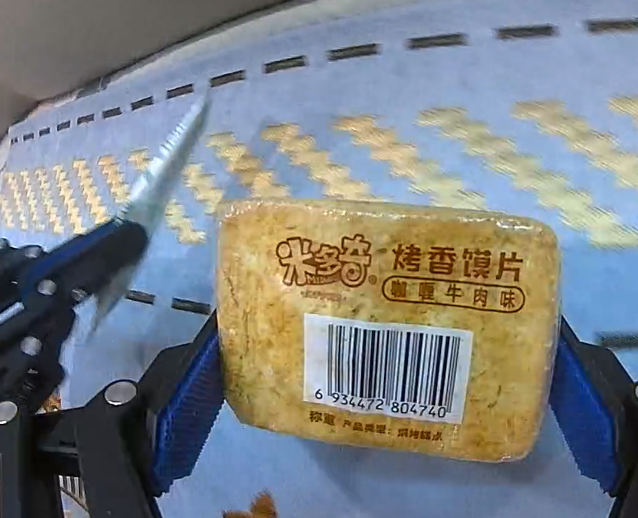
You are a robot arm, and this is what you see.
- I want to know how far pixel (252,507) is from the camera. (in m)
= 0.201
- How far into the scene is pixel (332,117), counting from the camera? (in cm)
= 20.3
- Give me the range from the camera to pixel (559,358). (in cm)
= 8.5
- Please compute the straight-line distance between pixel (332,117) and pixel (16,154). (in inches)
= 15.4
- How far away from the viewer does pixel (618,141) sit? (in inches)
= 5.5
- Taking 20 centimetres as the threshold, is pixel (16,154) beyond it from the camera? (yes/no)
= Yes.
